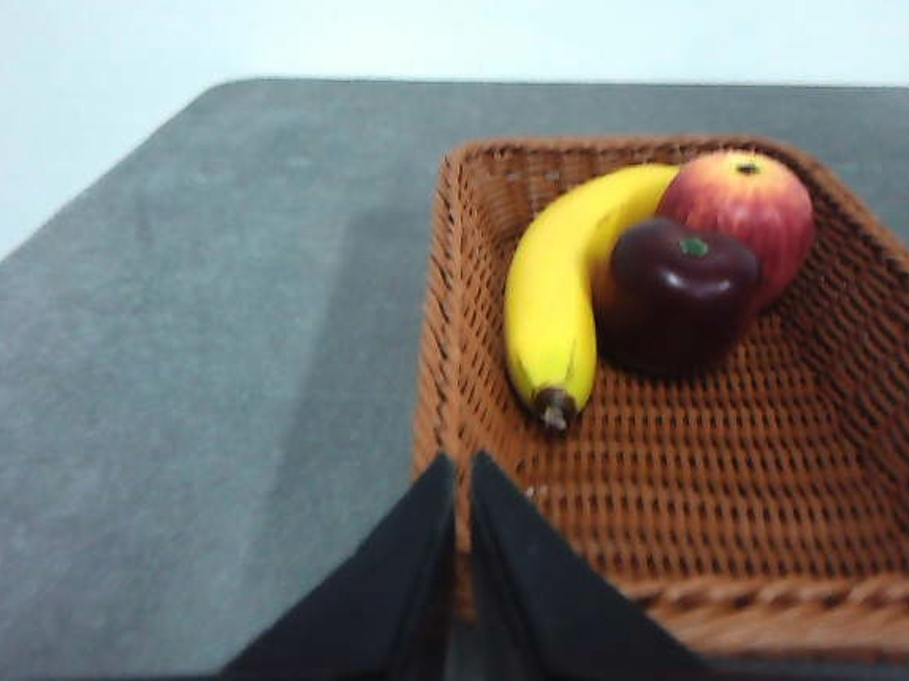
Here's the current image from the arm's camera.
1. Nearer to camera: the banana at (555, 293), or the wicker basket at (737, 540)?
The wicker basket is closer to the camera.
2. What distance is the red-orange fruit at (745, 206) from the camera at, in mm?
Roughly 303 millimeters.
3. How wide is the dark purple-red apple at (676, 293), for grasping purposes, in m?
My estimate is 0.054 meters.
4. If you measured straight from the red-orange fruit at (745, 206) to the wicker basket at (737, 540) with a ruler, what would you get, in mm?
Straight line: 139 millimeters.
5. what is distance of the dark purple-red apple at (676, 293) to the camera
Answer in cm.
About 26.6 centimeters from the camera.
